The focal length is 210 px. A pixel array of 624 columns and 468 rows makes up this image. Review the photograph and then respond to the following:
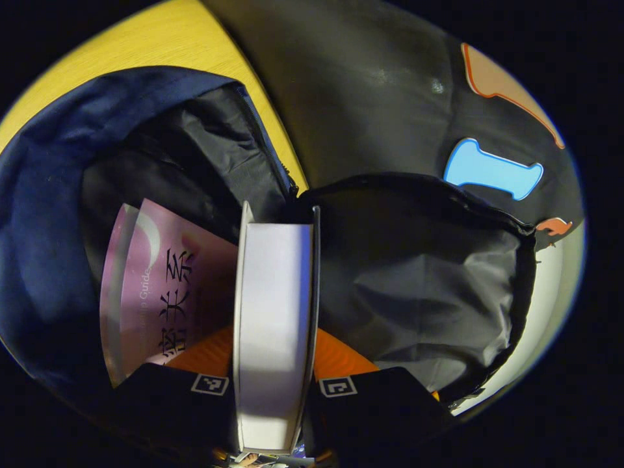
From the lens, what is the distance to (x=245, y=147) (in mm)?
141

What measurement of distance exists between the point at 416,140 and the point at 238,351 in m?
0.411

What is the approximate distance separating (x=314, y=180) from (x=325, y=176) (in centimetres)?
3.7

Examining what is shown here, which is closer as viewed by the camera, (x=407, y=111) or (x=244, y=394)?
(x=244, y=394)

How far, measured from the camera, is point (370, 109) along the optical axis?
27.0 cm

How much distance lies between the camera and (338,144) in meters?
0.368

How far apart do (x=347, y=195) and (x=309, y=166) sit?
0.331 metres

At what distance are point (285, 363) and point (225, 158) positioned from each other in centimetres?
15.2

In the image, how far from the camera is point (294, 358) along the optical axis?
8.5 centimetres

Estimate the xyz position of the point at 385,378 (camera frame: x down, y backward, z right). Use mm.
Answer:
(70, -66, 36)

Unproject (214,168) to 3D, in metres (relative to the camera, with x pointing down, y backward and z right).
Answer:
(-0.053, -0.127, -0.066)

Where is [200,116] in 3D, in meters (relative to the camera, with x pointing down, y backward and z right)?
(-0.085, -0.096, -0.065)

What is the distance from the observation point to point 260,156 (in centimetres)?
15.7

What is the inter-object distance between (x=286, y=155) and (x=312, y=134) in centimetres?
7.5

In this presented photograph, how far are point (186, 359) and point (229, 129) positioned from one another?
0.161m

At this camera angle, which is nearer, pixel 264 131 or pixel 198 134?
pixel 198 134

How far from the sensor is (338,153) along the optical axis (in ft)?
1.286

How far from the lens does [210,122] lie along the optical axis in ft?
0.344

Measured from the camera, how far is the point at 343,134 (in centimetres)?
34.0

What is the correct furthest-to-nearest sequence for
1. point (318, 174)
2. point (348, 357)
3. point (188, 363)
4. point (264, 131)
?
point (318, 174), point (264, 131), point (348, 357), point (188, 363)

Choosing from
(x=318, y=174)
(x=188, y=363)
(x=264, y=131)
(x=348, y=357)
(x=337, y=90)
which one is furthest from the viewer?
(x=318, y=174)

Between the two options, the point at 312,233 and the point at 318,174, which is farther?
the point at 318,174

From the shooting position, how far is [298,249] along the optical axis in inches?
4.08
